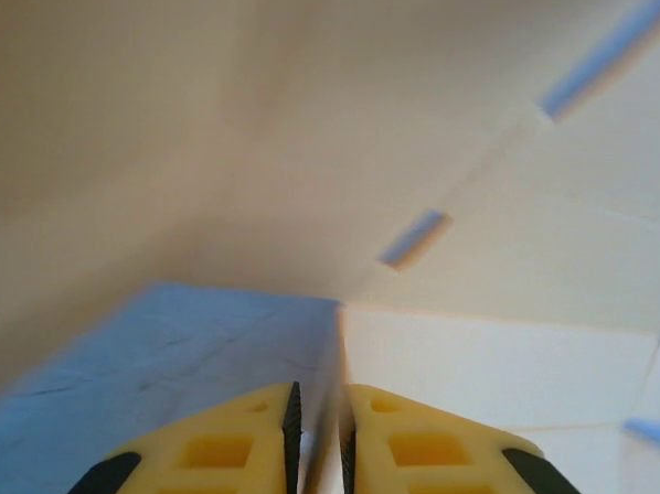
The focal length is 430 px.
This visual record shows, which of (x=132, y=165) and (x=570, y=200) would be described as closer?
(x=132, y=165)

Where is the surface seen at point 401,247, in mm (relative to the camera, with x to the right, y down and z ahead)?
(24, 0, 145)

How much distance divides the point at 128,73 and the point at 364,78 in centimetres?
7.3

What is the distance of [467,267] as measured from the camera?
16.3 cm

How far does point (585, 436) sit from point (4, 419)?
0.638 feet

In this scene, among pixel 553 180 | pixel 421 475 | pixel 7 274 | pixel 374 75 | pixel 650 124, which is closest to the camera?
pixel 421 475

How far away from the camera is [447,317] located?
155 mm

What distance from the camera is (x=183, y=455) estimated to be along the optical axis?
0.064m

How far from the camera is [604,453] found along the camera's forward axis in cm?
17.8

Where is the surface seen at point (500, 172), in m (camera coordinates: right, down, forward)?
(0.069, -0.030, 0.176)

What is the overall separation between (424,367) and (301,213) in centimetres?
6.6

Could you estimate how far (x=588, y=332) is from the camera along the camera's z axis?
0.625ft

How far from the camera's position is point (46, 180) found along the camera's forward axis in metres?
0.096

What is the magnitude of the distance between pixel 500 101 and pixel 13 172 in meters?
0.170

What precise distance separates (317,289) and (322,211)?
0.023 metres

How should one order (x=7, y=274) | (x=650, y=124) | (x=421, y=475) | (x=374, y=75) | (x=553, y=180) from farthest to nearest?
(x=650, y=124)
(x=553, y=180)
(x=374, y=75)
(x=7, y=274)
(x=421, y=475)

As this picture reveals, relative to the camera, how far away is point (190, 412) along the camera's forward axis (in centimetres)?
10.4

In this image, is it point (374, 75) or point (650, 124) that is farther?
point (650, 124)

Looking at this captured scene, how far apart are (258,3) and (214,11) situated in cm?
1.5

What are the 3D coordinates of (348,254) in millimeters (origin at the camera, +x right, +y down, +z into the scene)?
(5, 2, 131)

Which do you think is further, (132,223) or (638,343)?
(638,343)

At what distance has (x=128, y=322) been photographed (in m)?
0.100

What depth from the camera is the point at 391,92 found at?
147mm
